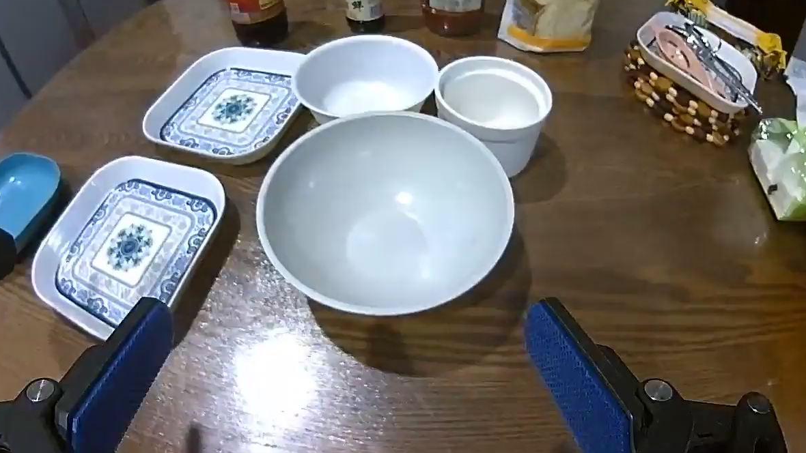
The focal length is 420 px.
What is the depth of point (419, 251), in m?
0.263
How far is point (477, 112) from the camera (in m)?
0.323
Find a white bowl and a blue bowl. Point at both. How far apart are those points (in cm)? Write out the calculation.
White bowl: pixel (385, 211), depth: about 28.1 cm
Blue bowl: pixel (13, 199), depth: about 33.1 cm
Gap in the image plane: about 36.9 cm
Depth gap = 33.1 - 28.1 = 5.0 cm
Distance = sqrt(gap in the image plane^2 + depth gap^2) = sqrt(36.9^2 + 5.0^2) = 37.2 cm
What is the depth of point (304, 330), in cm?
23.9
